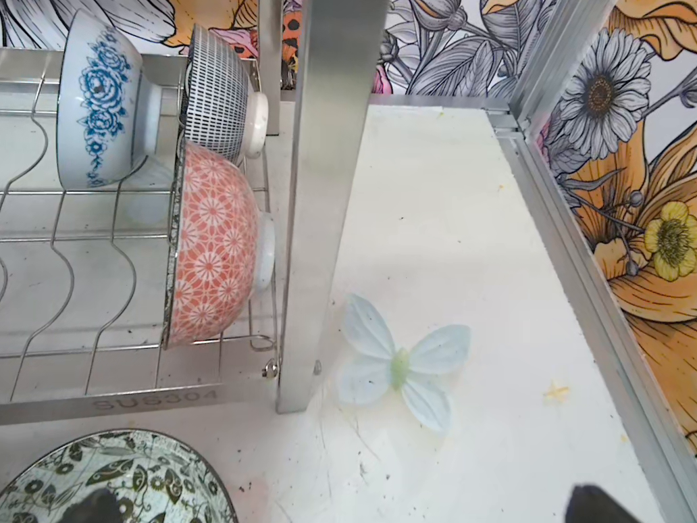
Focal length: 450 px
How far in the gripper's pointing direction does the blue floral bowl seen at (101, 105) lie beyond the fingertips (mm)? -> 236 mm
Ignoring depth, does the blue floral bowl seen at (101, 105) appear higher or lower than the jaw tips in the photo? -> higher
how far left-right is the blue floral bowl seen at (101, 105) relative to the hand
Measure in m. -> left by 0.151 m
